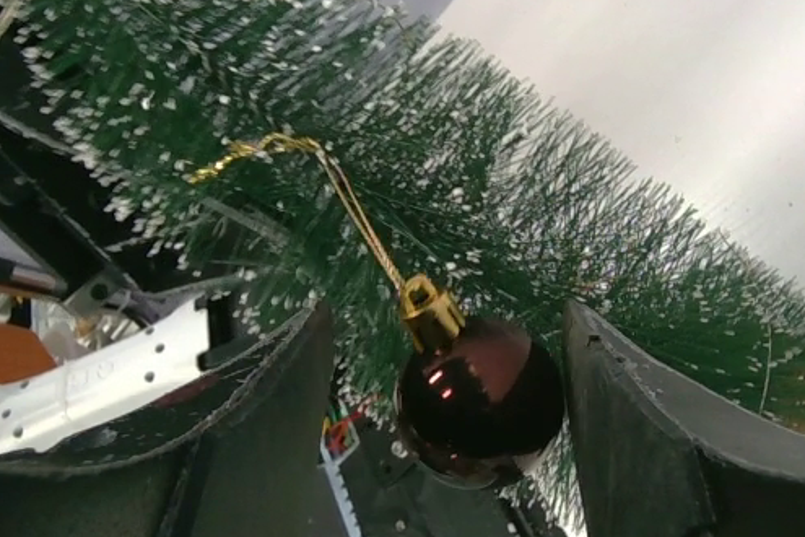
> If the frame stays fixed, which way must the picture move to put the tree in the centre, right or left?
right
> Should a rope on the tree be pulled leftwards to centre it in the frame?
no
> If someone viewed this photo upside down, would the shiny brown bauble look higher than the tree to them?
yes
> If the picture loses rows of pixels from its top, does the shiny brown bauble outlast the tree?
yes
